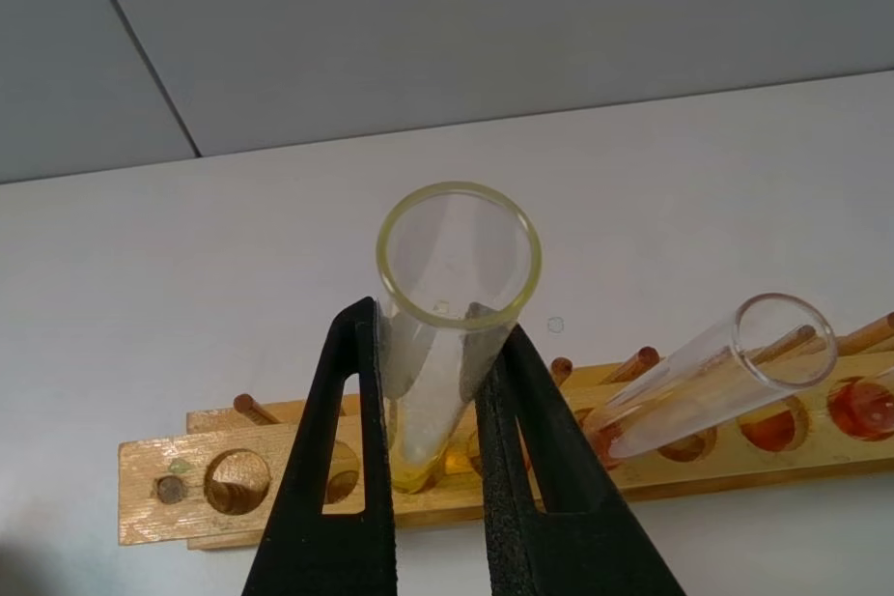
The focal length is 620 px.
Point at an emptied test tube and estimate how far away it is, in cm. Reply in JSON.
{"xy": [763, 354], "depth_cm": 11.6}
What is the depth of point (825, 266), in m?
0.313
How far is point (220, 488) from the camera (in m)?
0.215
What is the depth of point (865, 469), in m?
0.273
